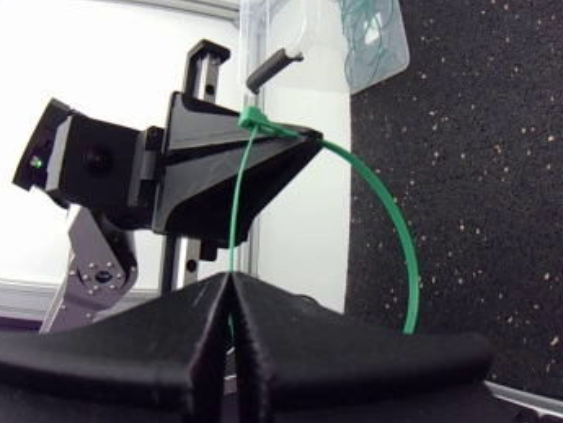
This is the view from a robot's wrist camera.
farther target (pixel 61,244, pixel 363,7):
pixel 61,244
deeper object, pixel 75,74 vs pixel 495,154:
pixel 75,74
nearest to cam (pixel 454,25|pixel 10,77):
pixel 454,25
